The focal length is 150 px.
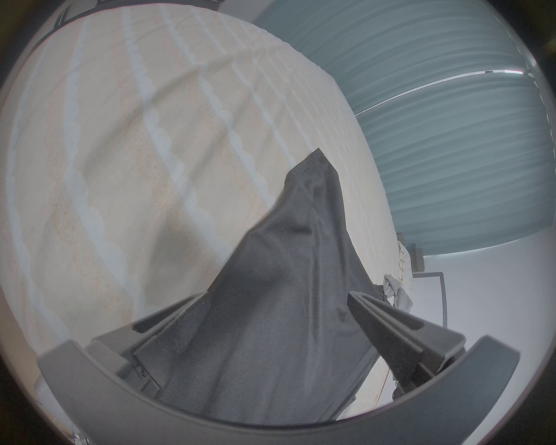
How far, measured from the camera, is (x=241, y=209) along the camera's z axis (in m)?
0.144

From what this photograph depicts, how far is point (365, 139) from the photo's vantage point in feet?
2.891

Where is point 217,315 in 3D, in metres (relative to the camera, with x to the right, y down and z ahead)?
(-0.047, 0.073, 0.101)

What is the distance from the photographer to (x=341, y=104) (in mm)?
628

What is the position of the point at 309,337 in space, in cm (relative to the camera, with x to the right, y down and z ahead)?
(4.4, 15.5, 17.0)

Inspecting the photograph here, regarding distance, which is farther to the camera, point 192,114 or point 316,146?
point 316,146

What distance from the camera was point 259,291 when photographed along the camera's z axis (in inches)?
5.25

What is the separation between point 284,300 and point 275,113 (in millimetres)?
264

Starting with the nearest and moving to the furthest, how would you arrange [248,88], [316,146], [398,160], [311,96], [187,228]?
[187,228]
[248,88]
[316,146]
[311,96]
[398,160]

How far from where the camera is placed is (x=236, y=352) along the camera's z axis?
10.5 centimetres

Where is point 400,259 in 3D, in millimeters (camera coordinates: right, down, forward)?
(1069, 324, 1049)

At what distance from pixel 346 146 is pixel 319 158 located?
10.99 inches

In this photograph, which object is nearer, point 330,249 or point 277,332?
point 277,332

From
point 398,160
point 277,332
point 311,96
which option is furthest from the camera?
point 398,160

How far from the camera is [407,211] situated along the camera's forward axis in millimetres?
1225

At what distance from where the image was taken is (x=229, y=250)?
0.424 ft

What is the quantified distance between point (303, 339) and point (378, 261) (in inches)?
18.53

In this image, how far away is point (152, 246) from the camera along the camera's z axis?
8.8 centimetres

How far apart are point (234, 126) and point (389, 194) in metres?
1.608

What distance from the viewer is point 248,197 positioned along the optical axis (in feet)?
0.496

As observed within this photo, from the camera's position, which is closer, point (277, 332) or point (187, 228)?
point (187, 228)

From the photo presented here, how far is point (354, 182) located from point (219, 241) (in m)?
0.419

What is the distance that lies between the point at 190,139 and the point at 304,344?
10.52 inches
